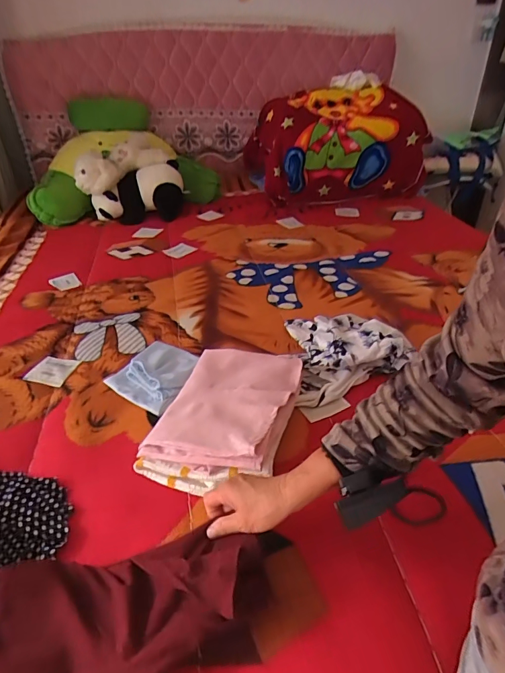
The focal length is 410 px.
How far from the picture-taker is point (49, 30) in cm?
137.5

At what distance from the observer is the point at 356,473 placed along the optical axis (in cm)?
40.0

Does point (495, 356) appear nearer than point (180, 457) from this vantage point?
Yes

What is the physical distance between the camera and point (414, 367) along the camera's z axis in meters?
0.394

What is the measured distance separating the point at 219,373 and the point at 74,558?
1.076 ft

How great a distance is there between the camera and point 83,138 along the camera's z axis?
53.75 inches

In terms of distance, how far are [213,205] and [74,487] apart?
1.153 meters

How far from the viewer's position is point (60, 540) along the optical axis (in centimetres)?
49.6

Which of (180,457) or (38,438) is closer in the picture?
(180,457)

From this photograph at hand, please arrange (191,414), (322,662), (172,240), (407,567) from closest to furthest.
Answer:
(322,662) < (407,567) < (191,414) < (172,240)

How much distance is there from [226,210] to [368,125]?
54.5cm

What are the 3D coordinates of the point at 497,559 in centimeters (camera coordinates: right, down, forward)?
(22.8, 20.7, 38.0)

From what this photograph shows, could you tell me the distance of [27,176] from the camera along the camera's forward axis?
145.6cm

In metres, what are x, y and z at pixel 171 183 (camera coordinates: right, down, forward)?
(-0.269, -0.508, 1.360)

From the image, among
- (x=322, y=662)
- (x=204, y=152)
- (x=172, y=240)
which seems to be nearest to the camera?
(x=322, y=662)

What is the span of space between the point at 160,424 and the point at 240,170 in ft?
4.324

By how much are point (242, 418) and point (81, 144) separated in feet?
4.017

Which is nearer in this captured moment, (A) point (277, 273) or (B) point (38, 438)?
(B) point (38, 438)

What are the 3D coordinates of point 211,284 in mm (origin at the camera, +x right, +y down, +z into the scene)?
(-102, -131, 1028)

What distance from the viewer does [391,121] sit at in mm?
1364

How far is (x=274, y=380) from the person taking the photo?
66.8 cm

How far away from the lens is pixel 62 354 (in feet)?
2.674

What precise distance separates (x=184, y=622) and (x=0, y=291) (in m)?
0.906
